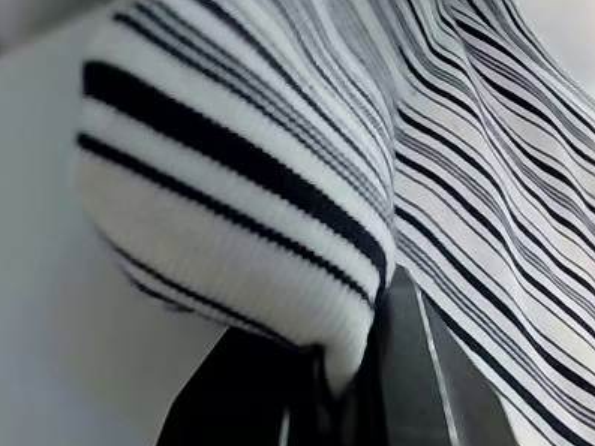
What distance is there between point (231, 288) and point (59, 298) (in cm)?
5.0

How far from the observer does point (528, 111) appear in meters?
0.184

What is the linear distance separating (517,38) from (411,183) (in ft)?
0.391

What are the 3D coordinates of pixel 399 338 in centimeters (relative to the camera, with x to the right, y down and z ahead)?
(1.4, 1.6, 6.1)

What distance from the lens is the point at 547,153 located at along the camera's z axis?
180mm

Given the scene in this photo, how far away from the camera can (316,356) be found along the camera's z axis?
6.1 cm

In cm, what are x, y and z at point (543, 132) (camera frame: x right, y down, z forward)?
(10.3, -3.8, 18.3)

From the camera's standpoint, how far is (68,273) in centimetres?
9.5

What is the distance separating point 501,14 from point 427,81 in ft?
0.265

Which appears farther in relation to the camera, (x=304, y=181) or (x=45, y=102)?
(x=45, y=102)

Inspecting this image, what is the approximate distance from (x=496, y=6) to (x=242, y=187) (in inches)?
7.96

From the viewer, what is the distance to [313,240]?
0.057 m

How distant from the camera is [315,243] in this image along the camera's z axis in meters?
0.057

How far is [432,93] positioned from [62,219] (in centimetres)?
12.0

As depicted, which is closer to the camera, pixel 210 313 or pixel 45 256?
pixel 210 313

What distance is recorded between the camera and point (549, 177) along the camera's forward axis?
0.175 metres

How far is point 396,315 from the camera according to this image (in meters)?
0.064

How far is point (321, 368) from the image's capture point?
0.060 m

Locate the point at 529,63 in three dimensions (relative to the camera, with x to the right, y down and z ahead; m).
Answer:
(0.104, -0.072, 0.197)

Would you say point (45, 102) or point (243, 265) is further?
point (45, 102)
